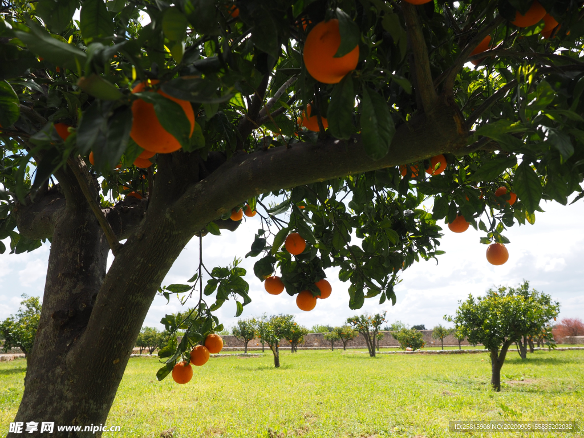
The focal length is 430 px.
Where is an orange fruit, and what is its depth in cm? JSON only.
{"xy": [151, 125], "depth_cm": 48.4}
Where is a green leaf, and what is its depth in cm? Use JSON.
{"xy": [375, 124], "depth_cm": 54.5}
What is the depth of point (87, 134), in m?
0.431
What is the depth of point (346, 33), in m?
0.487
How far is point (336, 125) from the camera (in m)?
0.564
